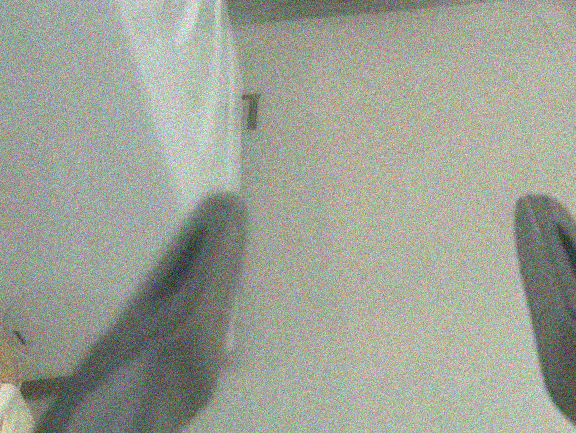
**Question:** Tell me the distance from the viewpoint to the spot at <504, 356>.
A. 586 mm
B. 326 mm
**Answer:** A. 586 mm

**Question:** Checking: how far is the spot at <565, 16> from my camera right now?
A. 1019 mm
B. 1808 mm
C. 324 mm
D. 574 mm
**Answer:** A. 1019 mm

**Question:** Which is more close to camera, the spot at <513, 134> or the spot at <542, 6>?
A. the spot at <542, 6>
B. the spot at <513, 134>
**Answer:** B. the spot at <513, 134>

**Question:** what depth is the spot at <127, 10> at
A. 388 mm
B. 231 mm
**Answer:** A. 388 mm

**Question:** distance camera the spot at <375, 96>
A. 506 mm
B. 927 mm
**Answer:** B. 927 mm

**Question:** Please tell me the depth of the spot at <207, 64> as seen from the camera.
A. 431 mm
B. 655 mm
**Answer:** B. 655 mm

